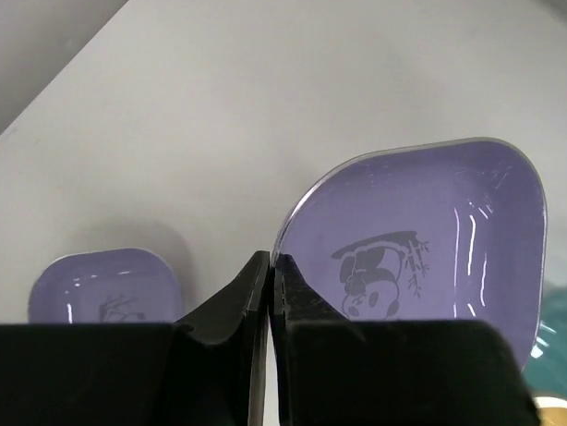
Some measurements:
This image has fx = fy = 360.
### Find the distance between the purple plate at x=423, y=245 and the camera. Round it. Use a full sentence.
Seen from the camera, the purple plate at x=423, y=245 lies at a depth of 19 cm.

### What distance separates the desk at x=220, y=115 from the camera? Round it. Use a full sentence.
The estimated depth of the desk at x=220, y=115 from the camera is 37 cm.

### How far do you reckon pixel x=511, y=227 is from the purple plate at x=423, y=245? Round it. Use a full sentence.
The Euclidean distance from pixel x=511, y=227 to the purple plate at x=423, y=245 measures 5 cm.

### Is pixel x=146, y=208 at less than 20 cm from the camera? Yes or no?
no

### Where along the depth axis is pixel x=300, y=62, counting from the camera? Round it. Use a full sentence.
Pixel x=300, y=62 appears at a camera distance of 37 cm.

### From this vantage point, how far off is pixel x=511, y=227? Round it. Use a full sentence.
The estimated depth of pixel x=511, y=227 from the camera is 19 cm.

### Order pixel x=150, y=144 and pixel x=457, y=361 by distance to the camera: which is closest? Use a full sentence.
For pixel x=150, y=144 versus pixel x=457, y=361, closer to the camera is pixel x=457, y=361.

